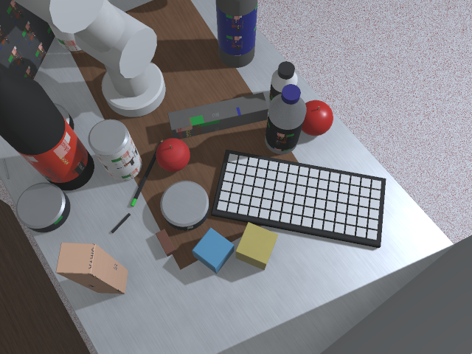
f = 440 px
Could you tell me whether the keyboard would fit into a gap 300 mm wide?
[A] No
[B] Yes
B
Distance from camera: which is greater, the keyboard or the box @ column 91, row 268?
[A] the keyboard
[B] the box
A
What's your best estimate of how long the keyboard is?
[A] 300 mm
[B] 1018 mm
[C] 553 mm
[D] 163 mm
A
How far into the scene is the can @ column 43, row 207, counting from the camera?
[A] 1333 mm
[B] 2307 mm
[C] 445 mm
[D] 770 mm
D
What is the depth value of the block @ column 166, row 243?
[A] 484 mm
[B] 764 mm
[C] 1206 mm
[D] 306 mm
B
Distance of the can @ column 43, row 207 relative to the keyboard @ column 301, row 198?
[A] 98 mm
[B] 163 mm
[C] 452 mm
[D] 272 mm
C
